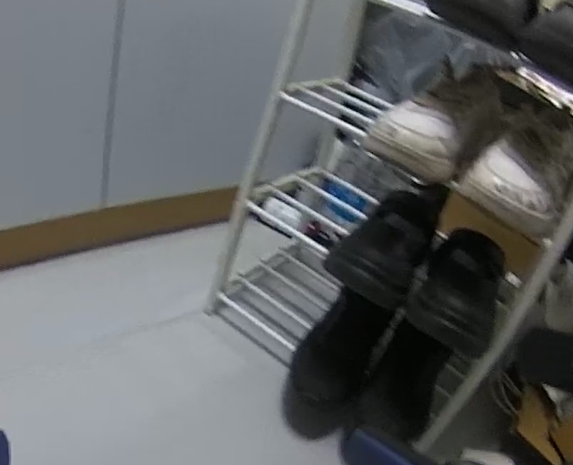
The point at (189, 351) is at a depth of 79.2 cm.
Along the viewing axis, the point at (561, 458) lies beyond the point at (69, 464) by 18.5 cm.
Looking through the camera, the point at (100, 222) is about 89.6 cm away.
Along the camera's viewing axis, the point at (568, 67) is 47.3 cm out.
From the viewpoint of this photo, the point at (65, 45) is 66.7 cm away.
